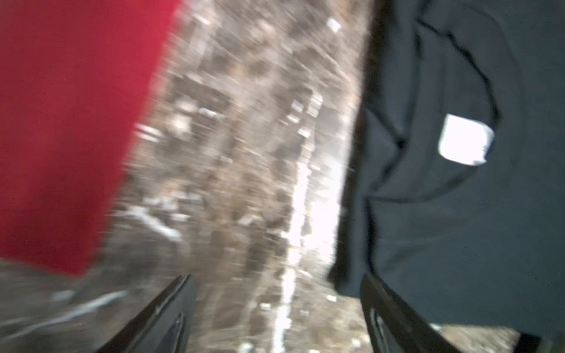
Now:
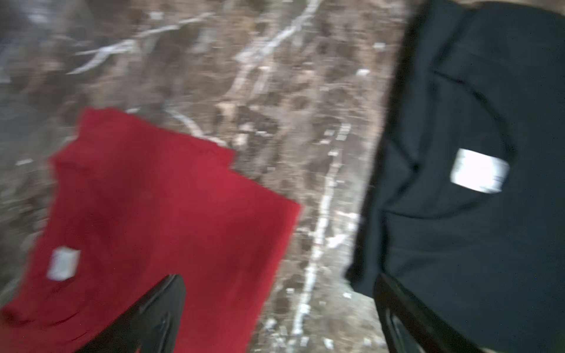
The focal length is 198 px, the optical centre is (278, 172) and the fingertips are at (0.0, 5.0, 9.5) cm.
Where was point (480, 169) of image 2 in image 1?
[468, 139]
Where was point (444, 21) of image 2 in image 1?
out of view
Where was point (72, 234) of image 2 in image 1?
out of view
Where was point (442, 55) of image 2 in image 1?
[426, 0]
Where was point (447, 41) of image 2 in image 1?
out of view
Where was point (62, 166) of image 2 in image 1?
out of view
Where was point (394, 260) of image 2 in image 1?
[382, 253]
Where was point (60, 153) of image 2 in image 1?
out of view
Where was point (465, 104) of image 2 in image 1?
[451, 61]
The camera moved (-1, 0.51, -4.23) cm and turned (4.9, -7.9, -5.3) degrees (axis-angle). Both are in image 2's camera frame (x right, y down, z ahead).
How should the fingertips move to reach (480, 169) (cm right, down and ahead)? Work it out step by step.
Match in image 1: (468, 139)
Lens distortion: small
With the camera's turn undone = (468, 139) rotated by (-4.9, 7.9, 5.3) degrees = (529, 174)
Disparity in x = 529 − 480 = 49 px
Pixels from centre = 529 − 278 = 251 px
Depth = (focal length × move right − pixels from centre × move ahead) ÷ disparity = (198 × (-1) − 251 × (-4.23)) ÷ 49 = (-198 − (-1061.73)) ÷ 49 = 863.73 ÷ 49 = 17.6 cm
Right of the camera = (x − centre x) × depth ÷ focal length = (480 − 278) × 17.6 ÷ 198 = 18.0 cm
Down from the camera = (y − centre y) × depth ÷ focal length = (169 − 172) × 17.6 ÷ 198 = -0.3 cm
From the fingertips = (right, down, depth) − fingertips = (18.0, -0.3, 17.6) − (0.0, 5.0, 9.5) = (18.0, -5.3, 8.1) cm
Between the fingers? no
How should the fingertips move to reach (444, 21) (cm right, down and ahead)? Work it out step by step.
Match in image 1: out of view, so can't triangulate
Depth ≈ 18.5 cm
Right of the camera ≈ 15.6 cm
Down from the camera ≈ -13.3 cm
From the fingertips = (right, down, depth) − fingertips = (15.6, -13.3, 18.5) − (0.0, 5.0, 9.5) = (15.6, -18.3, 9.0) cm
Between the fingers? no
